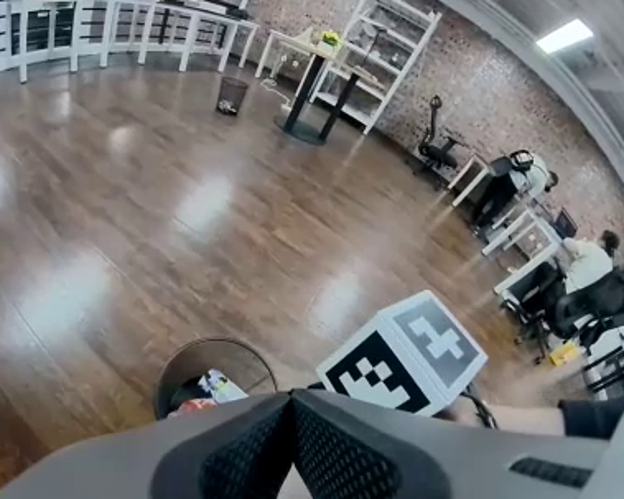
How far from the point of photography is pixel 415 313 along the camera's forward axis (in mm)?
154

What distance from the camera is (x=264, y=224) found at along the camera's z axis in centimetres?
118.1

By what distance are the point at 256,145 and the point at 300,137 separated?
609 mm

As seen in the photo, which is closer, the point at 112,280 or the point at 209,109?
the point at 112,280

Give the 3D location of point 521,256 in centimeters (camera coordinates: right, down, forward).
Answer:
(393.0, 5.4, 397.7)

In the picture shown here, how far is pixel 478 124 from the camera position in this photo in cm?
337.9

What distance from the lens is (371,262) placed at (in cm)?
138.9

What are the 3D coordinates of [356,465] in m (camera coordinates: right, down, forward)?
(0.014, 0.062, 0.057)

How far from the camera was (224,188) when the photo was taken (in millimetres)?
1227

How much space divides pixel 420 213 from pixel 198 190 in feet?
6.63

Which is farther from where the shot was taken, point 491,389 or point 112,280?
point 491,389

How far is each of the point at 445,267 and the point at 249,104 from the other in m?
2.35

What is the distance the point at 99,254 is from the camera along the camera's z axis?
2.245 ft

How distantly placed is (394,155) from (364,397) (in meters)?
3.81

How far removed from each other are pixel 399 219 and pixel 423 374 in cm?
200.2

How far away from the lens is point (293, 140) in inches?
81.98

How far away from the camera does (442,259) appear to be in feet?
6.24

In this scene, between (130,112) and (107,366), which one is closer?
(107,366)

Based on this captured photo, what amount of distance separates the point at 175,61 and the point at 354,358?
151.74 inches

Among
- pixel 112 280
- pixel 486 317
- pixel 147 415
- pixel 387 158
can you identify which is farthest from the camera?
pixel 387 158

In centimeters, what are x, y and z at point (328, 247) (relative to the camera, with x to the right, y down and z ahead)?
(8.6, -0.9, 129.3)

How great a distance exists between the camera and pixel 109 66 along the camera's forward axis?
173.9 centimetres

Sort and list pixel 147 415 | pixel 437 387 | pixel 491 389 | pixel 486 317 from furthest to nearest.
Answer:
pixel 486 317
pixel 491 389
pixel 147 415
pixel 437 387
